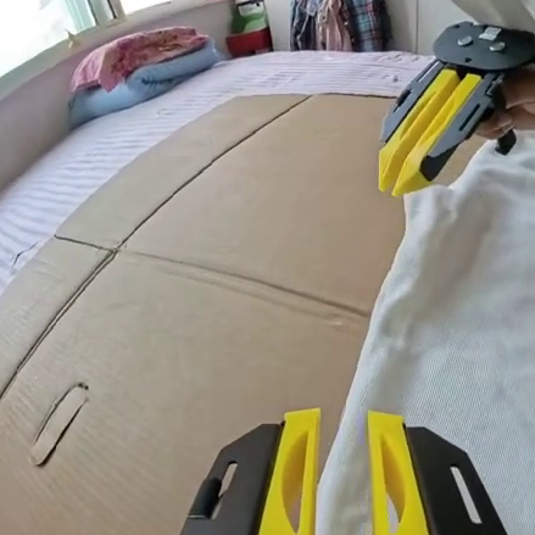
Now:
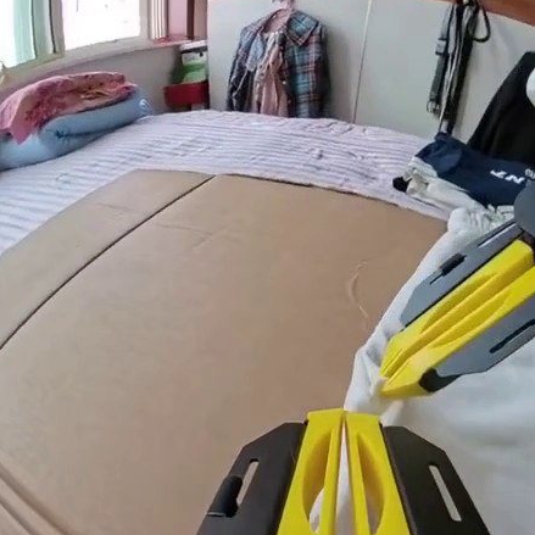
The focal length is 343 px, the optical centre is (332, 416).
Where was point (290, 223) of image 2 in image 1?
[381, 118]
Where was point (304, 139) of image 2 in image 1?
[378, 67]
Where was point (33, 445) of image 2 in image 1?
[201, 241]
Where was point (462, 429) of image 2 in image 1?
[524, 223]
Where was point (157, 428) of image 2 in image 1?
[305, 219]
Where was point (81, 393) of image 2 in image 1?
[239, 210]
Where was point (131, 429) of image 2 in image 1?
[284, 221]
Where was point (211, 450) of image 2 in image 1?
[347, 225]
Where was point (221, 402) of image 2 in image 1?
[351, 204]
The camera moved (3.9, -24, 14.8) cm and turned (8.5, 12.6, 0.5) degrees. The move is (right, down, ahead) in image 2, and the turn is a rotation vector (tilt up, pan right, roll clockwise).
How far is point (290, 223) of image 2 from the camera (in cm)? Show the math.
Match in image 1: (381, 118)
Lens distortion: too large to triangulate
Depth ≈ 57.6 cm
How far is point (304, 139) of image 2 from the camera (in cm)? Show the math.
Match in image 1: (378, 67)
Lens distortion: too large to triangulate
Depth ≈ 95.5 cm
